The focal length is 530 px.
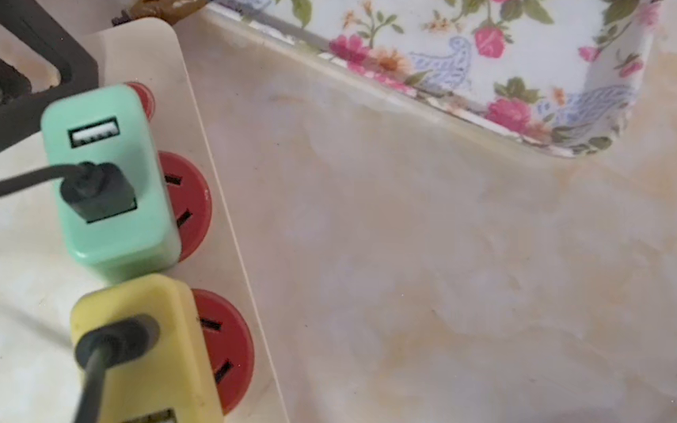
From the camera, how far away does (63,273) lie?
7.23 inches

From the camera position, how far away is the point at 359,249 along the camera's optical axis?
0.702 ft

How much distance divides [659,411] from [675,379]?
12 millimetres

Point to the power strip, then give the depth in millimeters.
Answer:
(146, 49), 181 millimeters

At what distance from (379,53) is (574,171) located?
85mm

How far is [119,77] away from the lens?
0.177 metres

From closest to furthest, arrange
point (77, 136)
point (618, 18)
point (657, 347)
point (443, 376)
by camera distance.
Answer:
point (77, 136)
point (443, 376)
point (657, 347)
point (618, 18)

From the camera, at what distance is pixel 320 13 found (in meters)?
0.231

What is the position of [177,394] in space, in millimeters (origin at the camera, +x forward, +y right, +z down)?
(112, -35, 37)

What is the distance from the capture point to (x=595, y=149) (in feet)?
0.731

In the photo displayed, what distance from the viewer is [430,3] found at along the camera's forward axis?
243 millimetres

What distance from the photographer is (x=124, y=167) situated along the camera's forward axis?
0.120 metres

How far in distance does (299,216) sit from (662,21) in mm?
171

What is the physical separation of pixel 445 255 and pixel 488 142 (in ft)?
0.155

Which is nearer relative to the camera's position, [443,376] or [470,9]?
[443,376]

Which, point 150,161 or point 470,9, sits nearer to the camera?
point 150,161

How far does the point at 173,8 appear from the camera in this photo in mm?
196

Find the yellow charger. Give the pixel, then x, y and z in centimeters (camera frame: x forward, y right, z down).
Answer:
(150,379), at (11.1, -4.1, 3.4)

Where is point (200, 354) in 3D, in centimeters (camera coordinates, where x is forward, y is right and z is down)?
(12.3, -3.3, 3.1)
